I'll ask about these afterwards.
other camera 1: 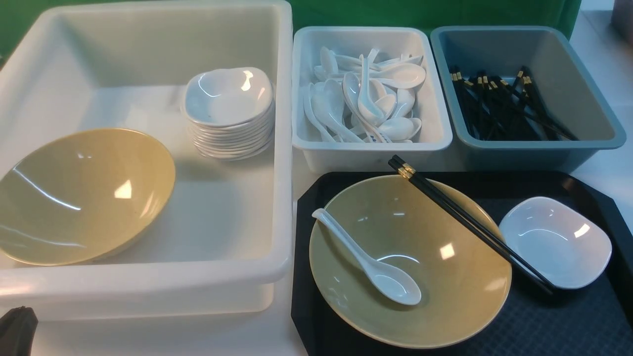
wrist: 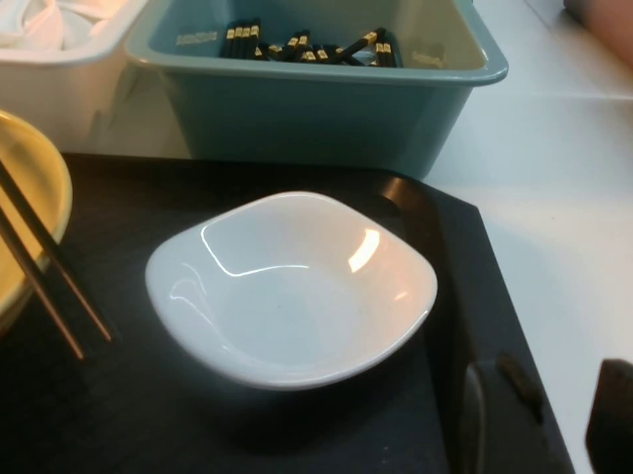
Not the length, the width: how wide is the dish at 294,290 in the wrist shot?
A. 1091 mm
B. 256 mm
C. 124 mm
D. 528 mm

C

